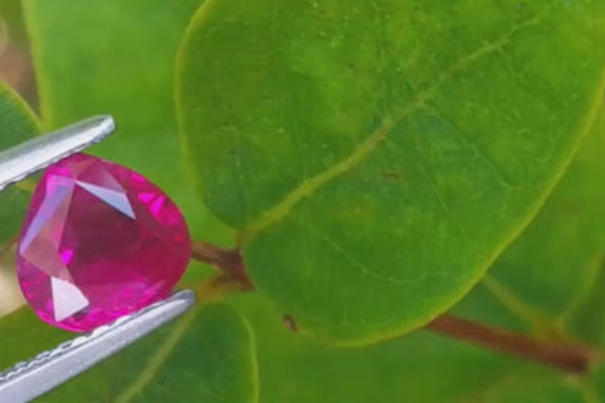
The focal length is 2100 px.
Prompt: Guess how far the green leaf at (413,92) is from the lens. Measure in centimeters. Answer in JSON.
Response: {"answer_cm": 7.6}

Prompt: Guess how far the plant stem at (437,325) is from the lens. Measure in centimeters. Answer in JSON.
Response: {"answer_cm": 8.5}

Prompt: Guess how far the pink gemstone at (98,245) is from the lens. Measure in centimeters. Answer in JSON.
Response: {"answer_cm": 7.6}

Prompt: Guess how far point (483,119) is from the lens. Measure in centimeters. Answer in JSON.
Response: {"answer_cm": 7.5}

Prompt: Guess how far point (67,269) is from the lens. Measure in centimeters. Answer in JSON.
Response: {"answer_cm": 7.6}

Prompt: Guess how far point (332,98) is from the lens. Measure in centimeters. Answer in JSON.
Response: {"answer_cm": 7.7}

